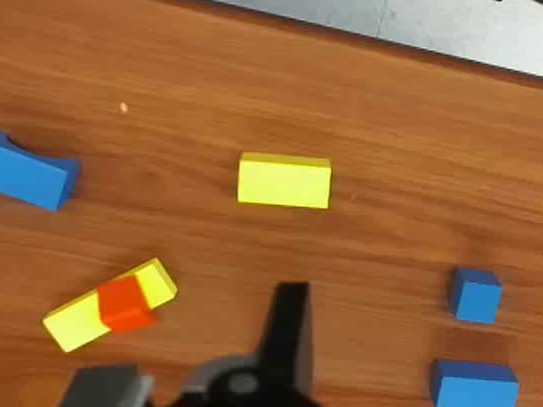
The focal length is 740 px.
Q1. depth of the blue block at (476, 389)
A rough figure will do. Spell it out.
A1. Five hundred eighteen millimetres

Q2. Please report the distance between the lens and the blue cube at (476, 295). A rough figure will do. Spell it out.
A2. Four hundred ninety-eight millimetres

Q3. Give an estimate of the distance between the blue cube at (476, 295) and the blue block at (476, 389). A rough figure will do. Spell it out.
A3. Seventy-four millimetres

